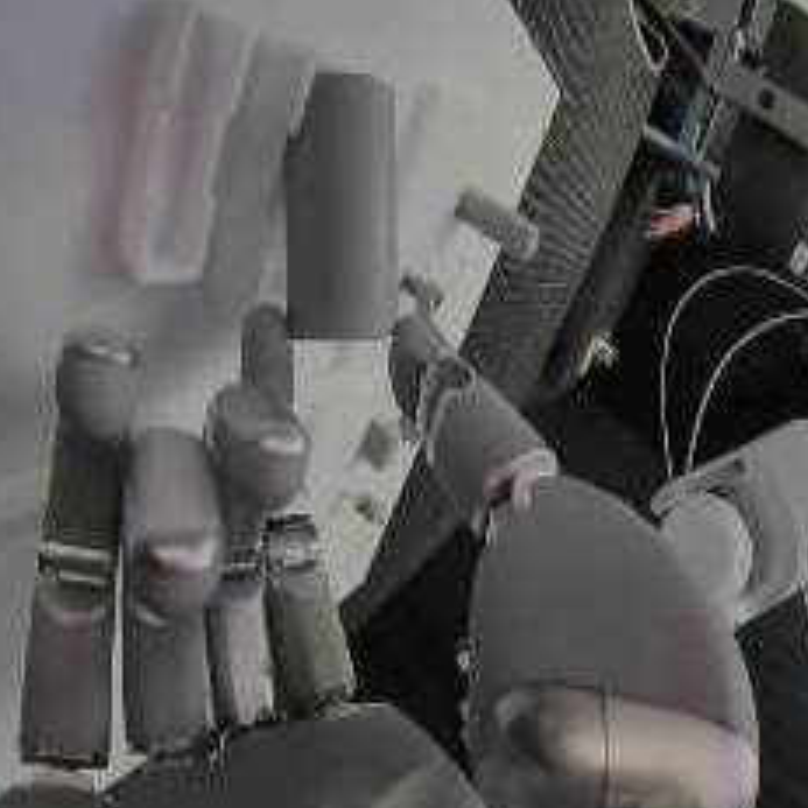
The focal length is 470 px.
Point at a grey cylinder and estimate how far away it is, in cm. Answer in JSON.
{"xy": [337, 176], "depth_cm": 11.4}
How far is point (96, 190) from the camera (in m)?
0.097
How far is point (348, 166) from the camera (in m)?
0.113
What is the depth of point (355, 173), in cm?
11.4
